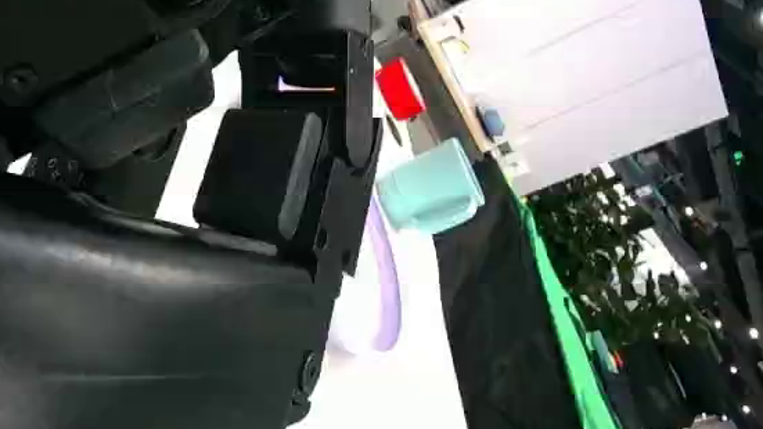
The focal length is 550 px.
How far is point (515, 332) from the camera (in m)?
0.923
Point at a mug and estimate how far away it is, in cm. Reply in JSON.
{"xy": [432, 193], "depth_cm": 56.2}
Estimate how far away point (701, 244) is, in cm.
451.8
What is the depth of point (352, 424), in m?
0.305
